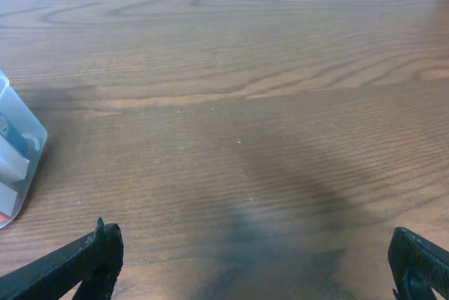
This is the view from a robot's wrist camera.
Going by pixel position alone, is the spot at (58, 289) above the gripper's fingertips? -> no
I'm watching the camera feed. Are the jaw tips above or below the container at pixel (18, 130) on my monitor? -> below
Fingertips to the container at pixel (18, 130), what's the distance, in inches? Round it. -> 10
